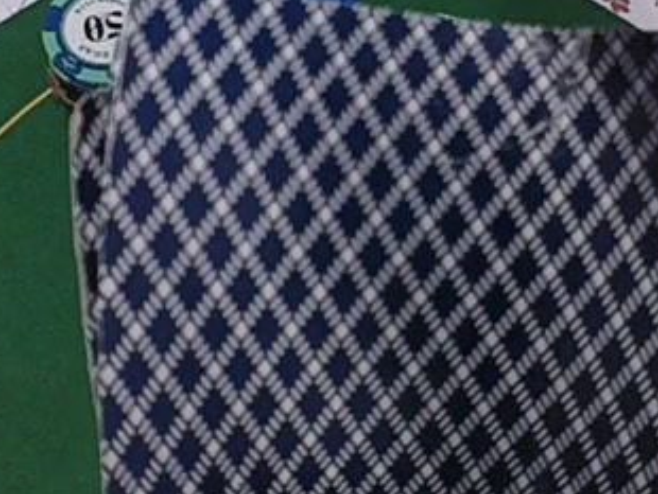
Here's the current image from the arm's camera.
Operator: I'd like the distance from the camera to pixel column 408, row 49.
Robot: 52 millimetres
Operator: Relative to the camera, is pixel column 3, row 350 farther off than pixel column 238, row 83?
Robot: Yes
Operator: Camera-to-pixel column 139, row 107 range?
Robot: 49 millimetres
